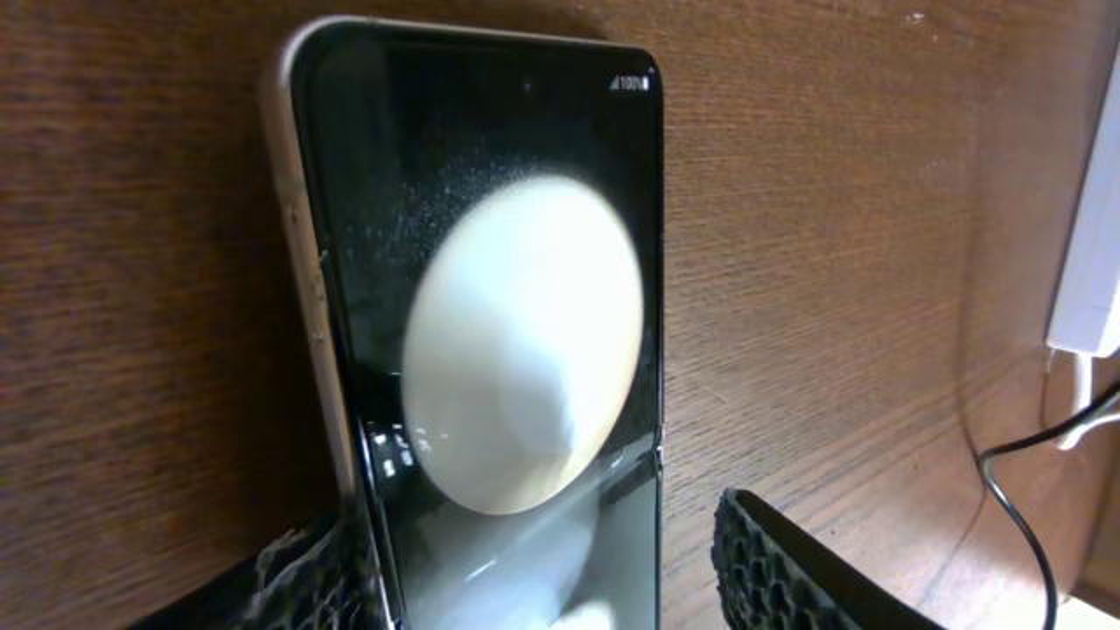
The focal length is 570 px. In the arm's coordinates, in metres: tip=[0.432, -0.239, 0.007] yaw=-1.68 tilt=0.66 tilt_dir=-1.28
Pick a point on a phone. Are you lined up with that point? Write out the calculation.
Phone: at (438, 121)
Going straight down, the gripper lands at: (537, 502)
Error right in the picture ~ -0.017 m
Error up in the picture ~ 0.063 m
Picture right, in the arm's axes = (cos(yaw), sin(yaw)) = (cos(-1.68), sin(-1.68)) = (-0.109, -0.994)
Picture up, in the arm's axes = (-sin(yaw), cos(yaw)) = (0.994, -0.109)
Move = error right * picture right + error up * picture up = -0.017 * (-0.109, -0.994) + 0.063 * (0.994, -0.109) = (0.064, 0.010) m
Target = tip + move = (0.432, -0.239) + (0.064, 0.010) = (0.496, -0.229) m
Distance to move = sqrt(0.064**2 + 0.010**2) = 0.065 m
Lined up (within 0.02 m)? 0.065 >= 0.02, so no
